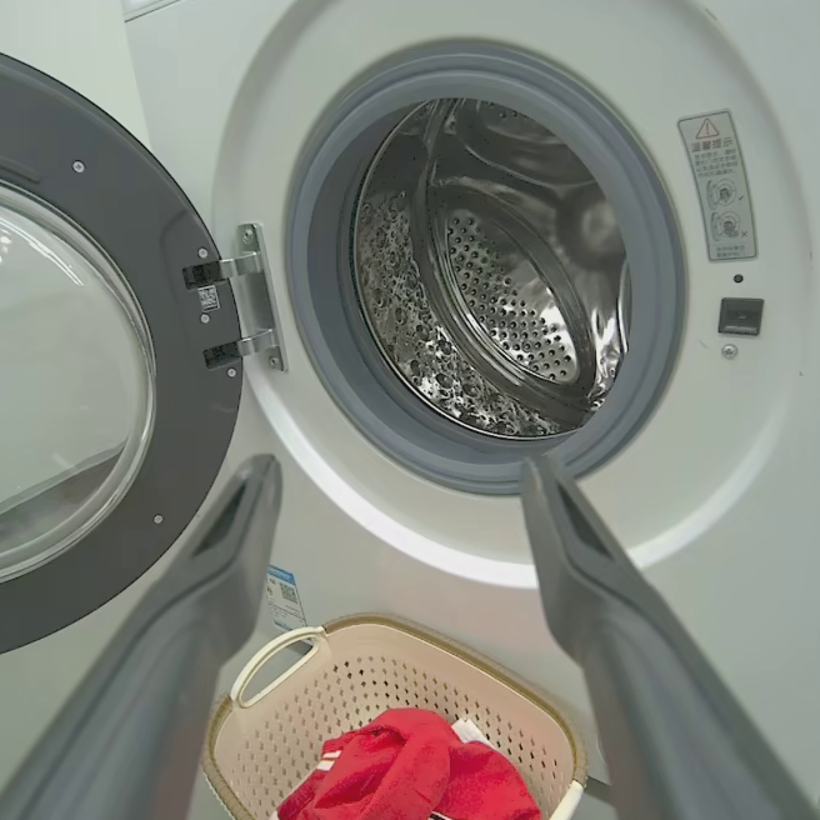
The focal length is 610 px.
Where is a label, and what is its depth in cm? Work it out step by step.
Position in the image: (708, 133)
Endpoints: (704, 115), (737, 259)
Size in the image = √((737 − 704)² + (259 − 115)²) = 148 px
Real size ≈ 7.8 cm
Distance = focal length × real size / size in the image = 610 × 7.8 / 148 = 32.1 cm
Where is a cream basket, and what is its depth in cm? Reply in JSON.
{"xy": [380, 664], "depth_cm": 65.1}
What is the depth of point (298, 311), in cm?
57.1
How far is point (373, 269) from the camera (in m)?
0.58
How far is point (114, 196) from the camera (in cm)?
47.6
